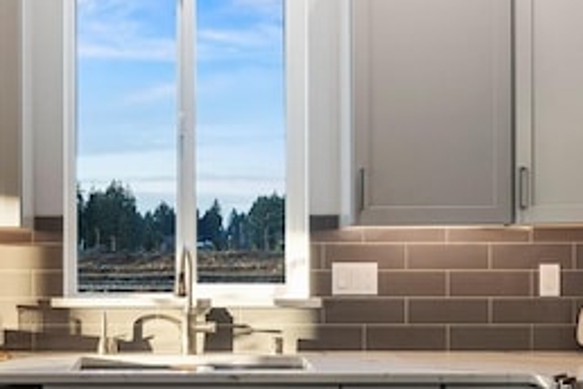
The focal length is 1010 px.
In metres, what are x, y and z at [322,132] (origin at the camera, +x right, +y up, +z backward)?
(0.11, 0.23, -3.90)

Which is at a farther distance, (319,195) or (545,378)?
(319,195)

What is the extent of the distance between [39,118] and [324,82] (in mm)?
1092

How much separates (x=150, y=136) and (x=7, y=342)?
976 millimetres

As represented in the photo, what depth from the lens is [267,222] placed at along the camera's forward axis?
3.97m

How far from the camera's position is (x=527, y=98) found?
3555 millimetres

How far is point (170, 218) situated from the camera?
3972 millimetres

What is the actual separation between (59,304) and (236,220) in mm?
771

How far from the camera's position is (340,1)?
150 inches

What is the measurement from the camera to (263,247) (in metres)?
3.97

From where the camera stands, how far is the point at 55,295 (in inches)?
149

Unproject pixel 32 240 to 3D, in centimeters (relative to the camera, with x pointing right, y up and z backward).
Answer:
(-99, -17, -377)

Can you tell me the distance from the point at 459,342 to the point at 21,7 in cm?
202

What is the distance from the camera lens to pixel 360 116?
355 centimetres

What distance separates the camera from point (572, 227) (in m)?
3.77

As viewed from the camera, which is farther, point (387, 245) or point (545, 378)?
point (387, 245)

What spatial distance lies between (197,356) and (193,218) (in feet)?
1.91

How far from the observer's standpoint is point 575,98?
3489 mm

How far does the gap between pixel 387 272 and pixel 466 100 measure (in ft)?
2.36

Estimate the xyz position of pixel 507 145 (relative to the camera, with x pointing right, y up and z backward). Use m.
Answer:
(0.73, 0.16, -3.57)
